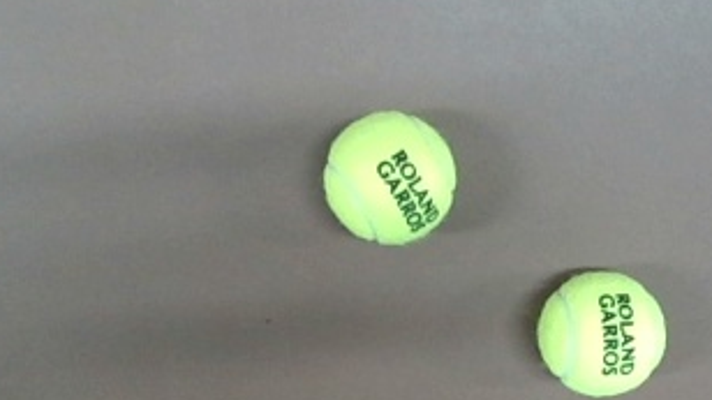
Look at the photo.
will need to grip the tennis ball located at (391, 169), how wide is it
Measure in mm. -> Probably around 66 millimeters.
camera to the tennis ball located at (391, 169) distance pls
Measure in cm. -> The depth is 44.3 centimeters.
